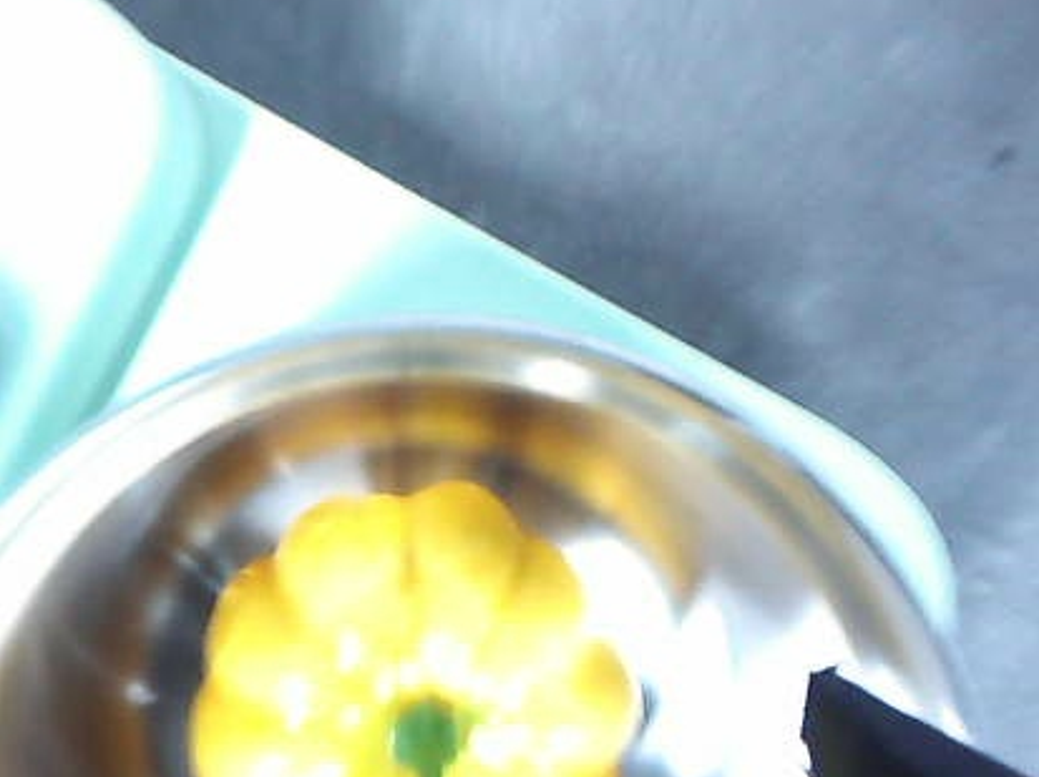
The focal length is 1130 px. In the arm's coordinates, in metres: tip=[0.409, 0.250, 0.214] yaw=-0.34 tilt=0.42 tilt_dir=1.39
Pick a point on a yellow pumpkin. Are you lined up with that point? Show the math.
Yellow pumpkin: at (416, 753)
Spot straight below the gripper: (410, 636)
Offset right in the picture ≈ 0.002 m
Offset up in the picture ≈ -0.020 m
Picture right, in the arm's axes = (cos(yaw), sin(yaw)) = (cos(-0.34), sin(-0.34)) = (0.943, -0.333)
Picture up, in the arm's axes = (-sin(yaw), cos(yaw)) = (0.333, 0.943)
Move = offset right × picture right + offset up × picture up = 0.002 × (0.943, -0.333) + (-0.020) × (0.333, 0.943) = (-0.005, -0.020) m
Goal = tip + move = (0.409, 0.250) + (-0.005, -0.020) = (0.404, 0.230) m
Length of the move = √((-0.005)² + (-0.020)²) = 0.021 m
Lined up (within 0.02 m)? 0.021 ≥ 0.02, so no
